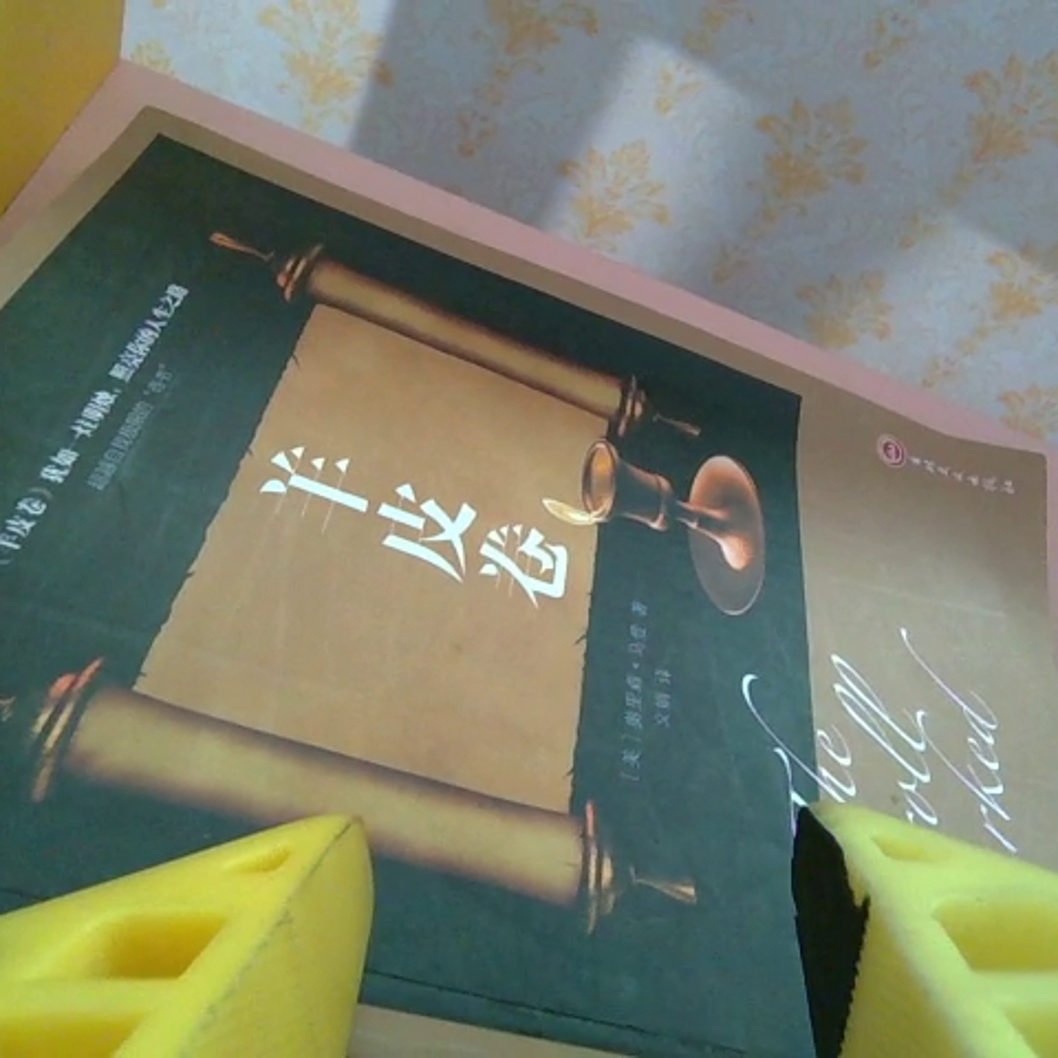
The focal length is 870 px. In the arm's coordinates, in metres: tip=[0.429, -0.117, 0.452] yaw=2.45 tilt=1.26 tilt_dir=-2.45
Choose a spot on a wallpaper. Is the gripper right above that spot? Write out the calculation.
Wallpaper: pixel (1017, 203)
Where the gripper would land: (465, 943)
Gap right in the image ≈ 0.230 m
Gap up in the image ≈ 0.363 m
Image right, in the arm's axes = (cos(yaw), sin(yaw)) = (cos(2.45), sin(2.45)) = (-0.770, 0.638)
Image up, in the arm's axes = (-sin(yaw), cos(yaw)) = (-0.638, -0.770)
Move = gap right × image right + gap up × image up = 0.230 × (-0.770, 0.638) + 0.363 × (-0.638, -0.770) = (-0.409, -0.133) m
Goal = tip + move = (0.429, -0.117) + (-0.409, -0.133) = (0.020, -0.250) m
Distance to move = √((-0.409)² + (-0.133)²) = 0.430 m
Lined up (within 0.02 m)? 0.430 ≥ 0.02, so no
